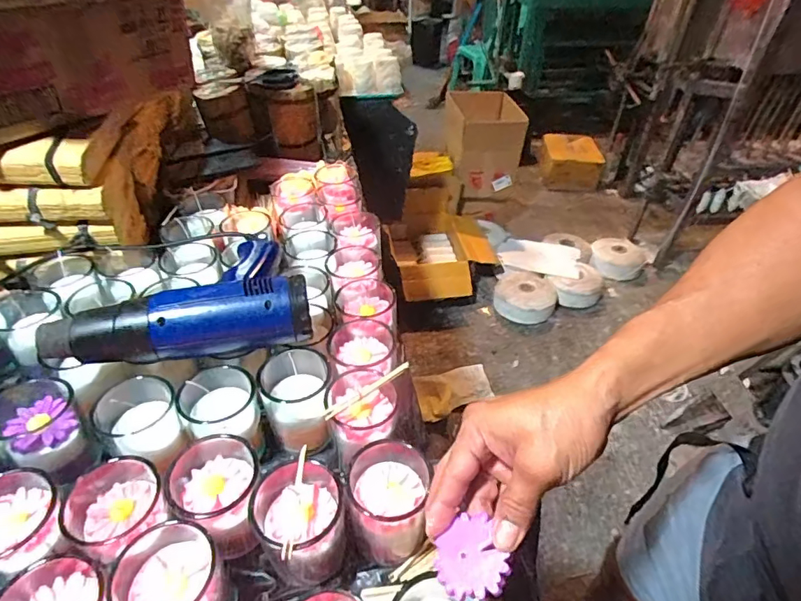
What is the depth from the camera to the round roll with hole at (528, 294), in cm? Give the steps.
Edge pixels: (492, 297), (557, 297)
Physical size parallel to the image plane ≈ 24.2 cm
Size in the image = 557 - 492 = 65 px
Focal length ≈ 490 px
Distance = focal length × physical size / size in the image = 490 × 24.2 / 65 = 182.4 cm
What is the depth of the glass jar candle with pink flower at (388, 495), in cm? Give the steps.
Edge pixels: (392, 439), (379, 565)
Physical size parallel to the image plane ≈ 11.5 cm
Size in the image = √((392 - 379)² + (565 - 439)²) = 127 px
Distance = focal length × physical size / size in the image = 490 × 11.5 / 127 = 44.4 cm
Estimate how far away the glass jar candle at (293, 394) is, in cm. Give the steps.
Edge pixels: (293, 348), (293, 453)
Physical size parallel to the image plane ≈ 11.1 cm
Size in the image = 453 - 348 = 105 px
Distance = focal length × physical size / size in the image = 490 × 11.1 / 105 = 51.8 cm
